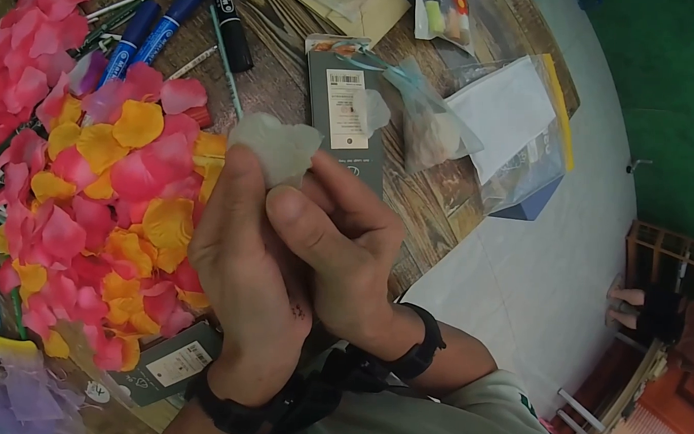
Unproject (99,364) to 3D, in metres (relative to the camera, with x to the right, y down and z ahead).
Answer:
(-0.266, 0.169, 0.243)

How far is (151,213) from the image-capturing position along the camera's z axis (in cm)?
21.5

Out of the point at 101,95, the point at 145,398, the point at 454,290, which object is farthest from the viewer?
the point at 454,290

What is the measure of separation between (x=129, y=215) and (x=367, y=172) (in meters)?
0.21

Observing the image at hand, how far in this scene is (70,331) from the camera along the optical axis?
9.50 inches

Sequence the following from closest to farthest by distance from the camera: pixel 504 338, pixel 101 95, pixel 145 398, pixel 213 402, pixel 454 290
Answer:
1. pixel 213 402
2. pixel 101 95
3. pixel 145 398
4. pixel 454 290
5. pixel 504 338

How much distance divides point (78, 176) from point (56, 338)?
0.729 feet

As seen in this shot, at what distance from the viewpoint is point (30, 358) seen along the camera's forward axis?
201 millimetres

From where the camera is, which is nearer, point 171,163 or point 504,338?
point 171,163

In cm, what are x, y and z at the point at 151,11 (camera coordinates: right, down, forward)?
(-16.4, -19.2, 20.0)

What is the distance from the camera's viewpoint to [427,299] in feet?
4.22

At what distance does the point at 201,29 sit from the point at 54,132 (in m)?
0.17

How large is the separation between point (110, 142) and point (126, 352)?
219 millimetres

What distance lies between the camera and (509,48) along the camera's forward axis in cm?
34.5

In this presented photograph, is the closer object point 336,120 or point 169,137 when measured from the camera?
point 169,137

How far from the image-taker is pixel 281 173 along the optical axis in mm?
164

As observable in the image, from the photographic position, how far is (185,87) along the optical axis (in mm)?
234

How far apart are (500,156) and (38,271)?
0.52 meters

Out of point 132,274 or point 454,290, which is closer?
point 132,274

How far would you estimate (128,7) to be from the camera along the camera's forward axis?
0.643ft

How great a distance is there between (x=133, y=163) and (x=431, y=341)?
0.918 feet

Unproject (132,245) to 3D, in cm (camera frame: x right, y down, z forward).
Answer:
(-16.4, 2.2, 20.3)

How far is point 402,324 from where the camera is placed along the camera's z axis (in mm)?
218
